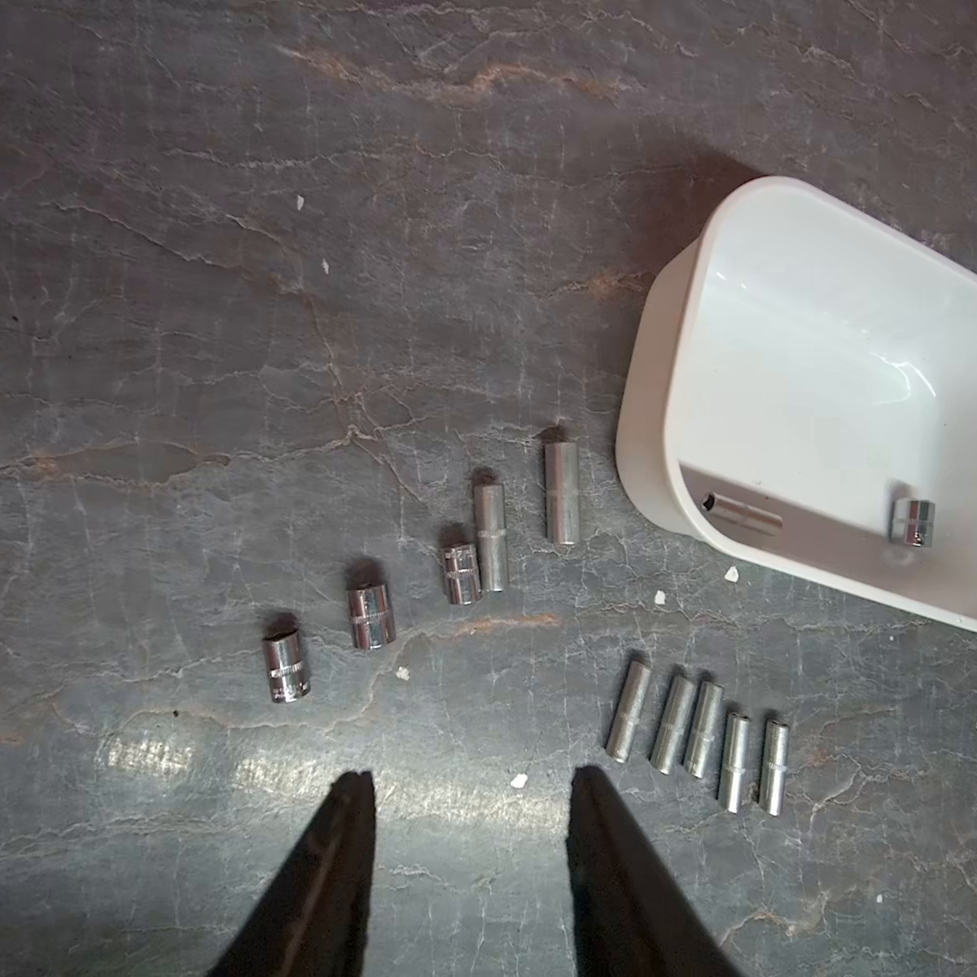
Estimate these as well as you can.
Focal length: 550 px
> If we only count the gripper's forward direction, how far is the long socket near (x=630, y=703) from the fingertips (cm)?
around 14.3 cm
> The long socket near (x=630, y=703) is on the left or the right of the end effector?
right
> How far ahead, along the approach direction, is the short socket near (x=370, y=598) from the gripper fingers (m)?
around 0.130 m
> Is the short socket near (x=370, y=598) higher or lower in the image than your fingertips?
higher
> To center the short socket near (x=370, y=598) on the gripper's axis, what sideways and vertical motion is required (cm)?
4.3 cm to the left, 6.1 cm down
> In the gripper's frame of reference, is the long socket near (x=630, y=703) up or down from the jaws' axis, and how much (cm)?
13.5 cm down
